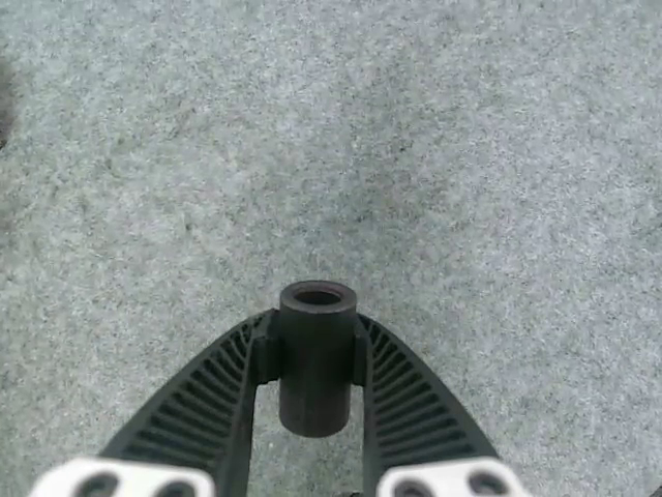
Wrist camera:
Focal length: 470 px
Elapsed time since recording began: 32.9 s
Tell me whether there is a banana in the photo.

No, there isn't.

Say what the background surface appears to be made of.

It appears to be made of grey felt or a similar carpet-like fabric.

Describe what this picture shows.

A gripper with two black ribbed fingers holds a dark hollow cylinder above a mottled grey surface.

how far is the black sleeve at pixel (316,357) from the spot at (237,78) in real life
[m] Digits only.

0.254

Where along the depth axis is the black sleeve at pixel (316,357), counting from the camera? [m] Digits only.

0.124

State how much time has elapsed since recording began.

32.9 seconds have elapsed since recording began.

